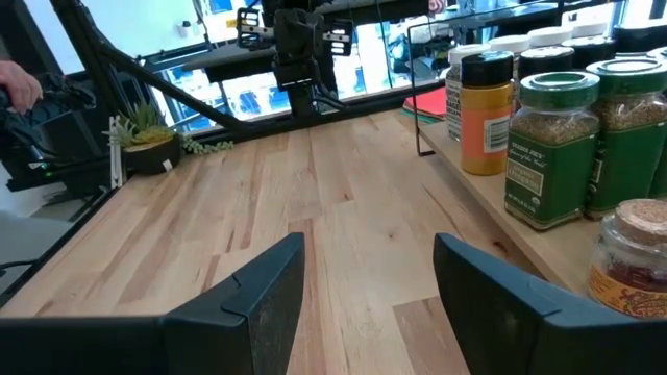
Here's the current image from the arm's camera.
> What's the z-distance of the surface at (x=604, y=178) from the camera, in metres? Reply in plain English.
The surface at (x=604, y=178) has a depth from the camera of 0.232 m.
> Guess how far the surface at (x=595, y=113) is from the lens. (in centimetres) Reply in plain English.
From where the picture was taken, the surface at (x=595, y=113) is about 22.0 cm away.
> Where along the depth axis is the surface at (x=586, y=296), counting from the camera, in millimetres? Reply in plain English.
The camera sees the surface at (x=586, y=296) at a depth of 199 mm.
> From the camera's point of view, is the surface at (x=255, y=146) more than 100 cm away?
no
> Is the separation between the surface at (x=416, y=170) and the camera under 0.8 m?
yes
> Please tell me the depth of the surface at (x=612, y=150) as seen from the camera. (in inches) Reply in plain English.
Along the camera's viewing axis, the surface at (x=612, y=150) is 8.7 in out.
